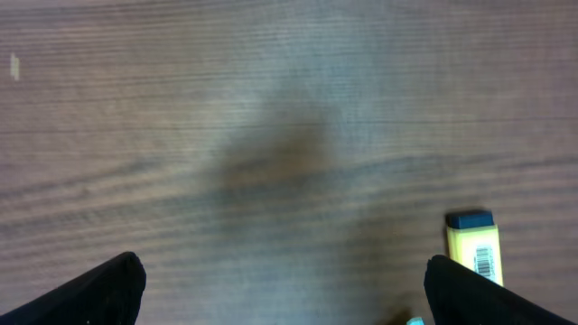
Distance (the surface at (411,114), the surface at (564,34)): 92 mm
the surface at (564,34) distance to camera: 161 mm
range the surface at (173,111) to the surface at (467,254): 189 mm
distance the surface at (473,132) to the surface at (452,32): 58 mm
